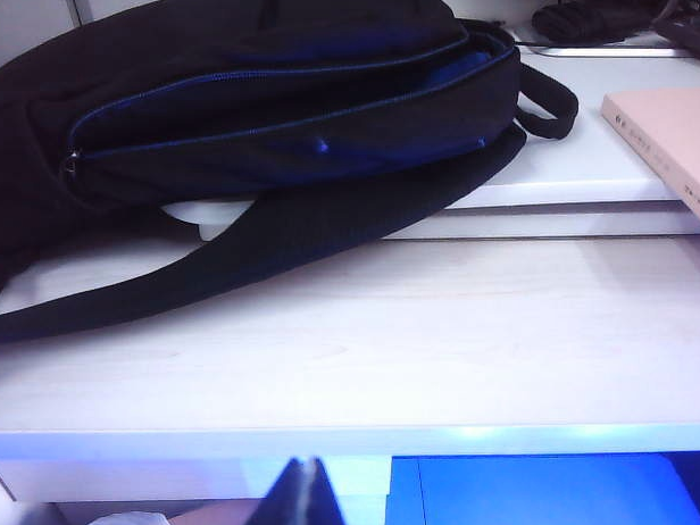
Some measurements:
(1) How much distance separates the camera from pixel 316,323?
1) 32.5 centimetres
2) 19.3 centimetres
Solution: 1
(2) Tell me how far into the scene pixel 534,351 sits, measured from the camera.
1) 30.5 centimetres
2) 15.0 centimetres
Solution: 1
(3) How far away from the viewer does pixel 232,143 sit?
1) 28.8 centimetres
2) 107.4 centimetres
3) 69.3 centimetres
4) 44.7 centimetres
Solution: 1
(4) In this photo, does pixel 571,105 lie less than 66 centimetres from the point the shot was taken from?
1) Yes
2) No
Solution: 1
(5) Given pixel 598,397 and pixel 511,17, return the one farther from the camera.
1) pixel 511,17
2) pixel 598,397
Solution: 1
